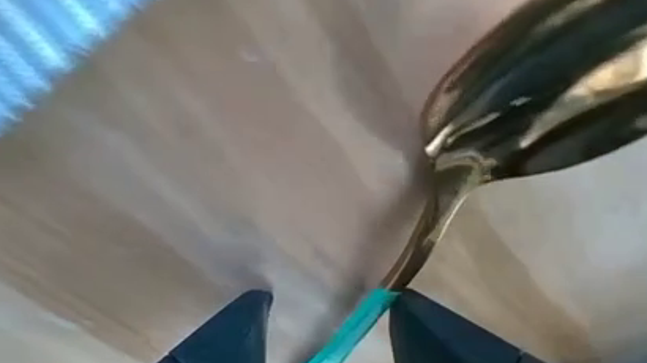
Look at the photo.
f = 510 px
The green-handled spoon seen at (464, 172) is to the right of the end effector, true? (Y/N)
Y
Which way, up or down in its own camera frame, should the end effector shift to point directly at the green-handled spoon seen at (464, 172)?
up
